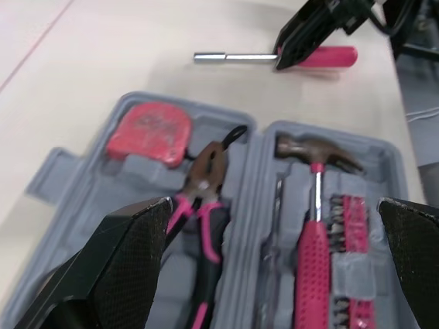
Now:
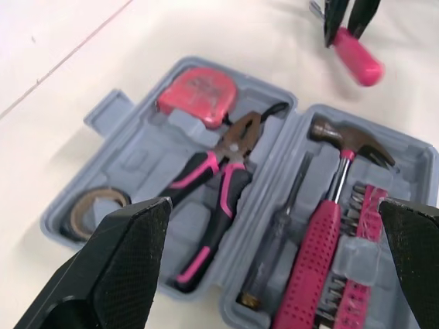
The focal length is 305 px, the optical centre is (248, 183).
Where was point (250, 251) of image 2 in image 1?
[249, 296]
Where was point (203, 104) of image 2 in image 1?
[159, 144]
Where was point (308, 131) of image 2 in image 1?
[274, 152]
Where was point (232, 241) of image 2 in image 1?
[228, 290]
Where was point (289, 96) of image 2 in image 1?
[246, 117]
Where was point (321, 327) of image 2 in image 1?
out of view
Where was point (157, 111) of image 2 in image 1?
[108, 160]
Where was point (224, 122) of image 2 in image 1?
[185, 158]
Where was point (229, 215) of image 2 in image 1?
[217, 262]
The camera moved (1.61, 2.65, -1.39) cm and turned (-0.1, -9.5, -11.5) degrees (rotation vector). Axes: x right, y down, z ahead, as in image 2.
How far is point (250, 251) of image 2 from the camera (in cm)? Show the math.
Match in image 1: (249, 296)
Lens distortion: small
Without the rotation = (249, 296) rotated by (0.1, 9.5, 11.5) degrees = (277, 299)
Shift in y = 299 - 251 = 48 px
Pixels from centre = 299 - 183 = 116 px
Depth = (focal length × move down - pixels from centre × move ahead) / shift = (305 × 2.65 - 116 × (-1.39)) / 48 = (808.25 - (-161.24)) / 48 = 969.49 / 48 = 20.2 cm
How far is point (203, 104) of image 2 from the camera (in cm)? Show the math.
Match in image 1: (159, 144)
Lens distortion: small
Without the rotation = (159, 144) rotated by (0.1, 9.5, 11.5) degrees = (221, 133)
Shift in y = 133 - 104 = 29 px
Pixels from centre = 133 - 183 = -50 px
Depth = (focal length × move down - pixels from centre × move ahead) / shift = (305 × 2.65 - (-50) × (-1.39)) / 29 = (808.25 - 69.5) / 29 = 738.75 / 29 = 25.5 cm
